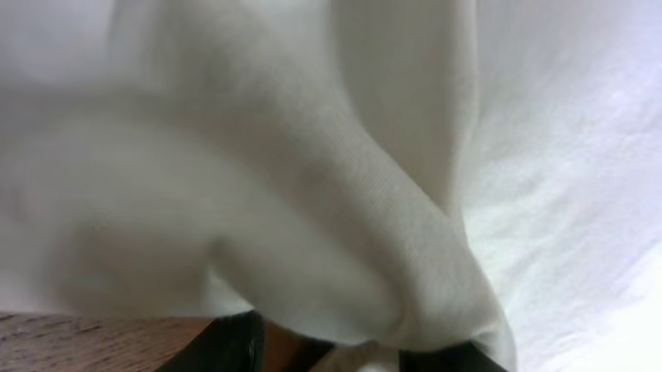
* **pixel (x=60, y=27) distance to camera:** 65 mm
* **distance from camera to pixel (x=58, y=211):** 74 mm
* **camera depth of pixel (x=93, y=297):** 82 mm
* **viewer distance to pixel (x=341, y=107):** 96 mm
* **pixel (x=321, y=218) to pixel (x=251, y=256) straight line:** 21 mm
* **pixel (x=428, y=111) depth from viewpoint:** 106 mm
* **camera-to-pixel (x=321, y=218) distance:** 93 mm
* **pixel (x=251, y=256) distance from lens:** 90 mm
